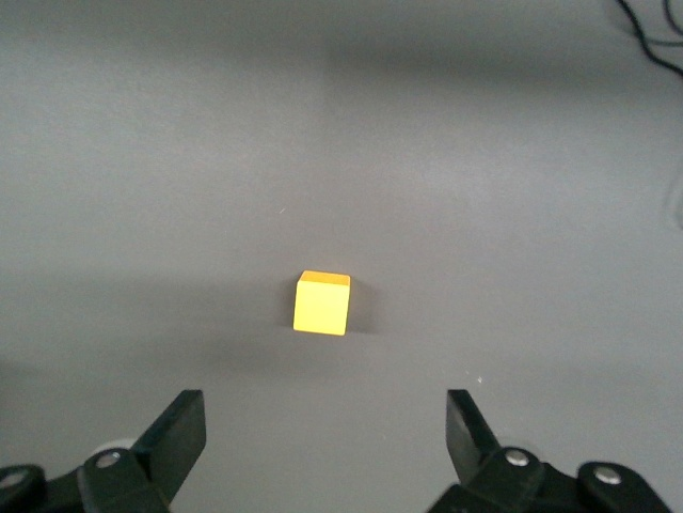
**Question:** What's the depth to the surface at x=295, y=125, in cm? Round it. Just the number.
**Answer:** 42

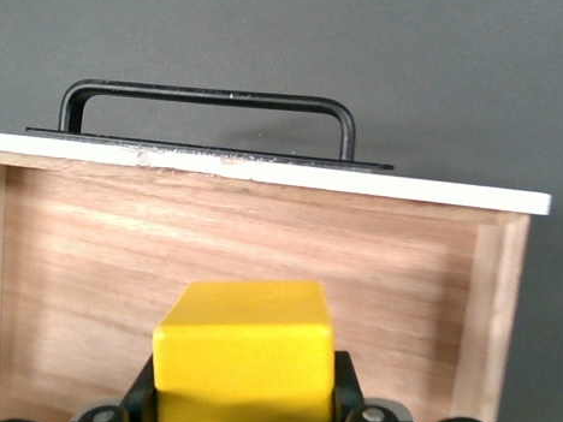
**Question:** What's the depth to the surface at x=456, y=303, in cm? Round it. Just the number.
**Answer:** 26

